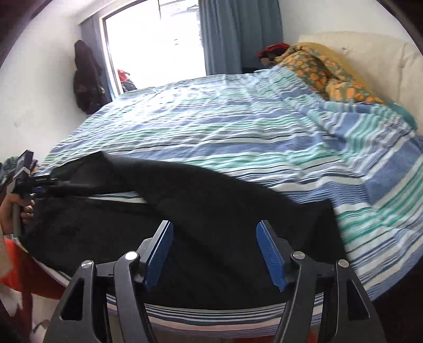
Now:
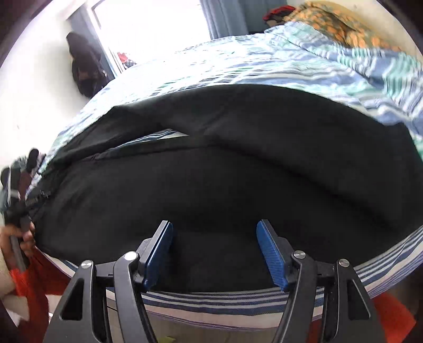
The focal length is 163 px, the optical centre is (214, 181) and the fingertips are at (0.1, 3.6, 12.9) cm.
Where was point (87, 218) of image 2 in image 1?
[80, 246]
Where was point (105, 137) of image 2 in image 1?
[92, 179]
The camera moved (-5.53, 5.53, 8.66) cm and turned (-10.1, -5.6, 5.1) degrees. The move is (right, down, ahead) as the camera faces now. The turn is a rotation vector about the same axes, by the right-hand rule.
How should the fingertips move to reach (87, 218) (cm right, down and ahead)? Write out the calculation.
In image 1: (80, 246)
Lens distortion: too large to triangulate
Estimated depth: about 14.2 cm
Right of the camera: about -14.7 cm
Down from the camera: about 4.3 cm
From the fingertips = (right, down, depth) - fingertips = (-14.7, 4.3, 14.2) - (0.1, 3.6, 12.9) = (-14.8, 0.7, 1.3) cm
Between the fingers? no
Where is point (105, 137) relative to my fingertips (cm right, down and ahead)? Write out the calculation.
In image 1: (92, 179)
Lens distortion: too large to triangulate
Estimated depth: about 24.5 cm
Right of the camera: about -20.1 cm
Down from the camera: about -8.3 cm
From the fingertips = (right, down, depth) - fingertips = (-20.1, -8.3, 24.5) - (0.1, 3.6, 12.9) = (-20.2, -11.9, 11.6) cm
Between the fingers? no
